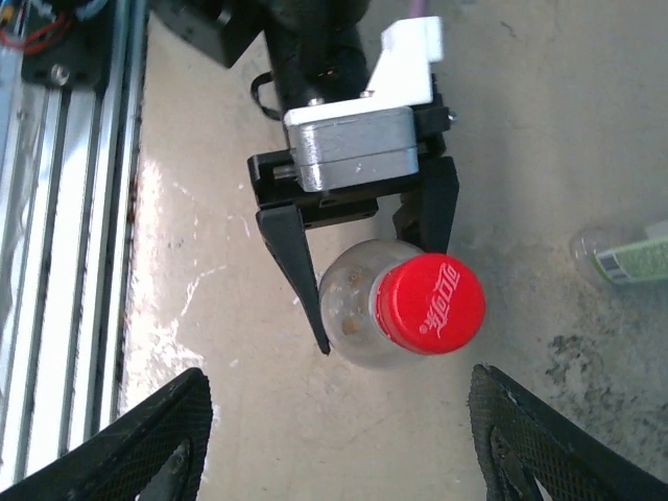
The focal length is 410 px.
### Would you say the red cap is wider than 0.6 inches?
yep

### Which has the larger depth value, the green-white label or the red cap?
the green-white label

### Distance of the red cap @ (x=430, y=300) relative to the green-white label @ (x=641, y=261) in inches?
11 inches

